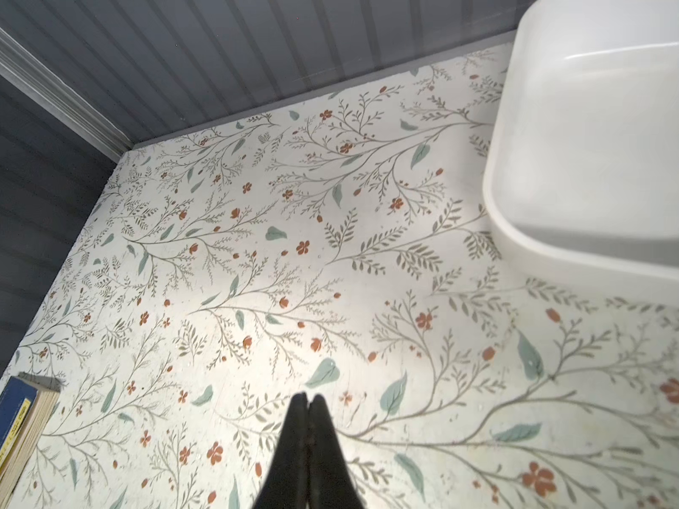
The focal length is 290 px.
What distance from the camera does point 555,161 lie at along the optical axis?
0.259 metres

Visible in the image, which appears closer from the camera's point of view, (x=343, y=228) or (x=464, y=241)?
(x=464, y=241)

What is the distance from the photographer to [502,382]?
0.695 ft

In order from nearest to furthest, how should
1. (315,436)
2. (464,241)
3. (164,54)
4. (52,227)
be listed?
(315,436) → (464,241) → (164,54) → (52,227)

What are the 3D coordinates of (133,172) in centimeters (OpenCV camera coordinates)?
(-41.3, -15.4, 52.6)

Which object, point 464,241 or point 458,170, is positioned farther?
point 458,170

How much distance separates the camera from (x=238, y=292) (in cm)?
31.8

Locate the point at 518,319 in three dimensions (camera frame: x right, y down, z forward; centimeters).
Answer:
(12.8, 4.4, 22.4)

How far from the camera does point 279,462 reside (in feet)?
0.214

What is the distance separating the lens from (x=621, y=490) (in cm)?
17.6

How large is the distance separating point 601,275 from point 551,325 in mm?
54

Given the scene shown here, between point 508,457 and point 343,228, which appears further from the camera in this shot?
point 343,228

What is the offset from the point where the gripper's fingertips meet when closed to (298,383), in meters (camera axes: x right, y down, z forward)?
(-0.027, 0.059, 0.160)

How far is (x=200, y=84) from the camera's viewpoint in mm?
476

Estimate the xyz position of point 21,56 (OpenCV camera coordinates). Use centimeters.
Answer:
(-56.7, -33.1, 44.1)

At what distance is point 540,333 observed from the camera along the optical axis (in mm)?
217

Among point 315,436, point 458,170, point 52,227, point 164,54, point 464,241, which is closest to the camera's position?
point 315,436

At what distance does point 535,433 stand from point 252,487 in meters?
0.210

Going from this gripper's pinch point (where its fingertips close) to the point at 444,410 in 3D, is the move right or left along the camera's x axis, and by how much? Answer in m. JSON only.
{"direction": "right", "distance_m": 0.084}

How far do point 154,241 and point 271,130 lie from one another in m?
0.240

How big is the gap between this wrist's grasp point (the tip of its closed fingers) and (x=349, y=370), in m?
0.158

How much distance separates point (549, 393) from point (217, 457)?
26.3 cm

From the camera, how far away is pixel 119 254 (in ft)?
1.409

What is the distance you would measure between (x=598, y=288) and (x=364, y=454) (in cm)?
18.9

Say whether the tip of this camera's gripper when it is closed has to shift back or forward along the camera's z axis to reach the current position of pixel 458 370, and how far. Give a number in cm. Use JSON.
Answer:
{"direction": "forward", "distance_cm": 12.7}

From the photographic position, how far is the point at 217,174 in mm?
425
